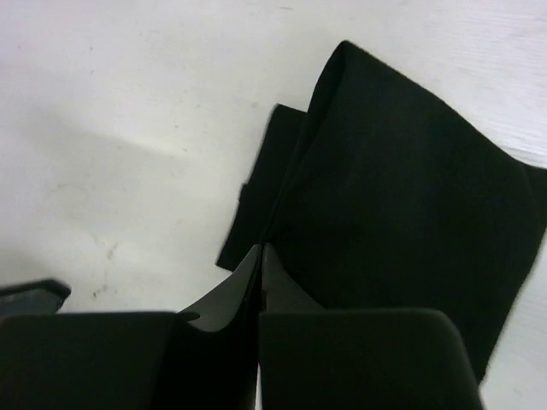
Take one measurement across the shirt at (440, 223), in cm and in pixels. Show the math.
Actual size ≈ 18.3 cm
Endpoints: (303, 158), (530, 267)
Size in the image = √((530 - 303)² + (267 - 158)²) = 252 px
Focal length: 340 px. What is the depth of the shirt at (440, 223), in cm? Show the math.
Distance = focal length · actual size / size in the image = 340 · 18.3 / 252 = 24.7 cm
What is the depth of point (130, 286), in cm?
33.0
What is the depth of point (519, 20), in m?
0.240
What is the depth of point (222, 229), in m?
0.303
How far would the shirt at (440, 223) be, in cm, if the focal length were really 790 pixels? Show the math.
Distance = focal length · actual size / size in the image = 790 · 18.3 / 252 = 57.4 cm
